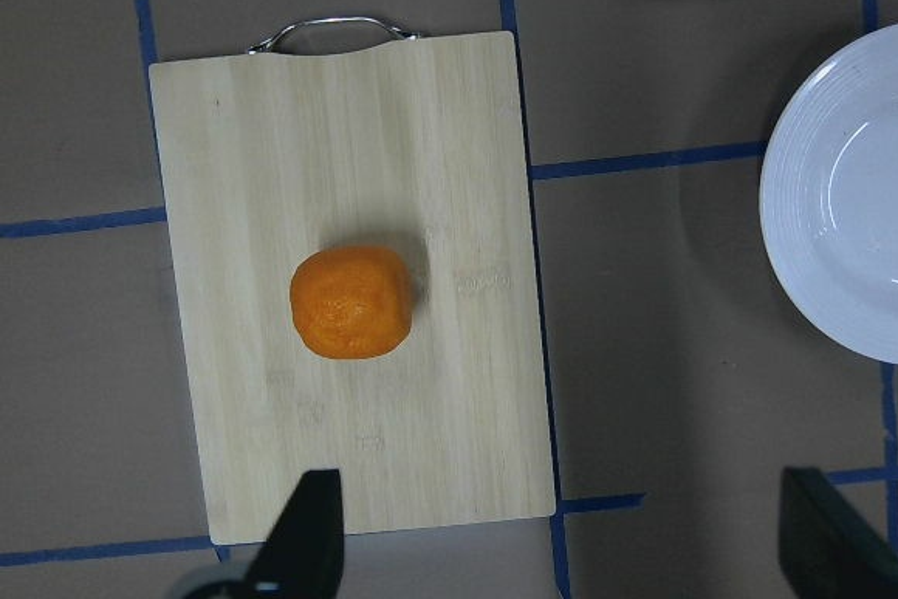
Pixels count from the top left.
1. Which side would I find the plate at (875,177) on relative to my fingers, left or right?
right
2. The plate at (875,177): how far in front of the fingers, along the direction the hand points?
13.0 inches
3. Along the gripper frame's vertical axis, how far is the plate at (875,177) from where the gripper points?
2.2 inches up
